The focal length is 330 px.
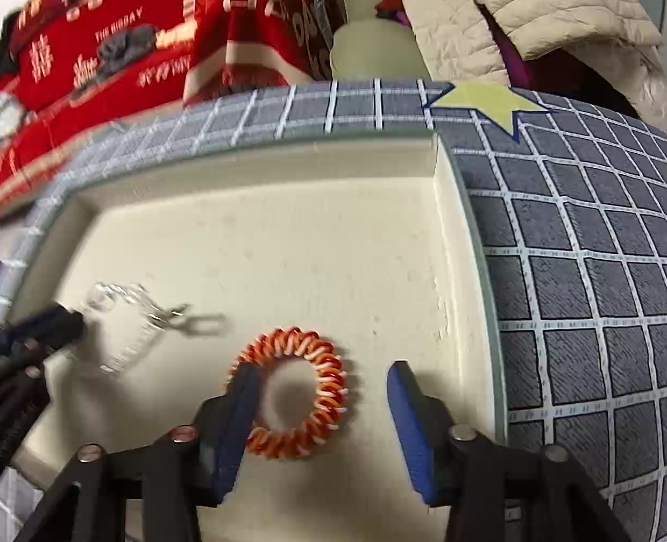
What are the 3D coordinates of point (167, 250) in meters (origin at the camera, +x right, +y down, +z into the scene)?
(-0.105, -0.014, 0.191)

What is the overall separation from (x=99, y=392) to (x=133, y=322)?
0.046 meters

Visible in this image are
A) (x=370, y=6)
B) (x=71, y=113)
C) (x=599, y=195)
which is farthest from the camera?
(x=71, y=113)

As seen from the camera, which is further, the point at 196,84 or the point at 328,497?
the point at 196,84

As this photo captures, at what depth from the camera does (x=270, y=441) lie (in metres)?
0.113

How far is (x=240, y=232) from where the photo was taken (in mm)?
189

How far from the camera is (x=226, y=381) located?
139 mm

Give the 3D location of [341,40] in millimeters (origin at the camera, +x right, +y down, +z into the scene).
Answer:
(20, -453, 535)

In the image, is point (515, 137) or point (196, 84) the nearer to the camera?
point (515, 137)

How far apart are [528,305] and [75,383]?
25.6 centimetres

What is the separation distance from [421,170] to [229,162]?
118 millimetres

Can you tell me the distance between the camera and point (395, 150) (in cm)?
18.0

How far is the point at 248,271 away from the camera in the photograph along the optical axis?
173 millimetres

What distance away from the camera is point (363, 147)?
18.0cm

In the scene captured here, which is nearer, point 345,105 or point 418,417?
point 418,417

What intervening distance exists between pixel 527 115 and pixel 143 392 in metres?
0.341

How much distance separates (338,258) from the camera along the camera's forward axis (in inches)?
6.70

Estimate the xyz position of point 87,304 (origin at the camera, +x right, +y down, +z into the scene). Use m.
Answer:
(-0.166, 0.020, 0.178)

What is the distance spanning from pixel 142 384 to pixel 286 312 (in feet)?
0.280

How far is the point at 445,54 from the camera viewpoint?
1.316 ft

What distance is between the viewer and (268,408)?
0.423 feet

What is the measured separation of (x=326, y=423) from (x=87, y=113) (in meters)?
1.229

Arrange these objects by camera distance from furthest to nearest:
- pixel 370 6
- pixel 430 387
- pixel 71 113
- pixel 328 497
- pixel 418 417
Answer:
pixel 71 113, pixel 370 6, pixel 430 387, pixel 328 497, pixel 418 417
